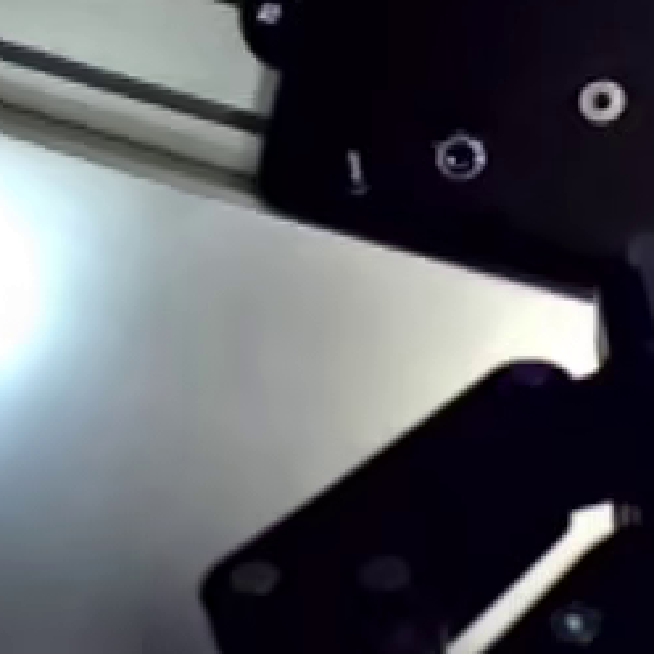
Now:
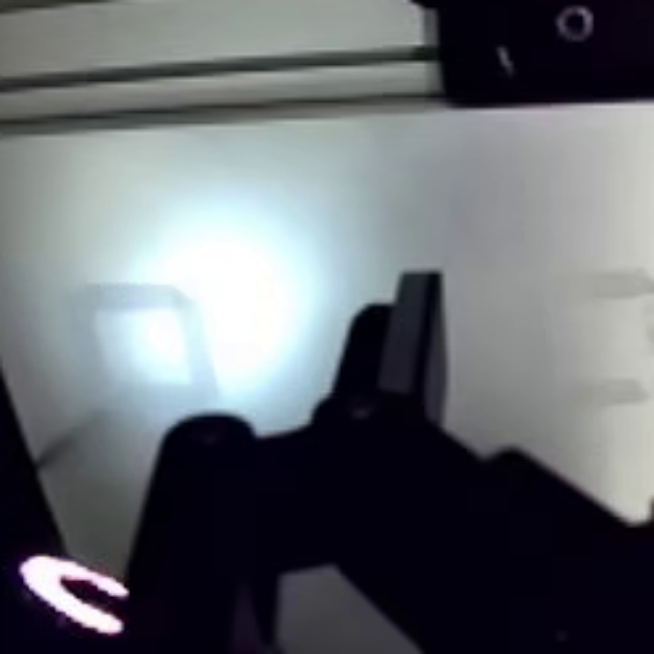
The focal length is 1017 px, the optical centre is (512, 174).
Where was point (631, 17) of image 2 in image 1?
[540, 172]
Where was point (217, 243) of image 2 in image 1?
out of view
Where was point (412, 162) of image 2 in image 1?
[191, 253]
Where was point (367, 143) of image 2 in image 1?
[141, 211]
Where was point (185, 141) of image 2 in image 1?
out of view
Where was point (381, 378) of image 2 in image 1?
on the gripper
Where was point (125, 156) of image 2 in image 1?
out of view
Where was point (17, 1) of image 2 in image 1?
out of view
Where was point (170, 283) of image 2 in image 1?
out of view
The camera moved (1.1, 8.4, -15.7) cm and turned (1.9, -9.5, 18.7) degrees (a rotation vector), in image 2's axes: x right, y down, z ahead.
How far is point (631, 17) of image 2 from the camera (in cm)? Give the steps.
Same point in image 1: (540, 172)
Lens distortion: small
Corrected for the turn = (540, 172) rotated by (-1.9, 9.5, -18.7) degrees = (711, 169)
Parallax in y = 169 - 17 = 152 px
Pixels from centre = 169 - 174 = -5 px
Depth = (focal length · move down - pixels from centre · move ahead) / parallax = (1017 · 8.4 - (-5) · (-15.7)) / 152 = (8542.8 - 78.5) / 152 = 8464.3 / 152 = 55.7 cm
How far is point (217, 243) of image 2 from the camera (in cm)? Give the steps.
Same point in image 1: out of view, so can't triangulate
Depth by eye ≈ 60.0 cm
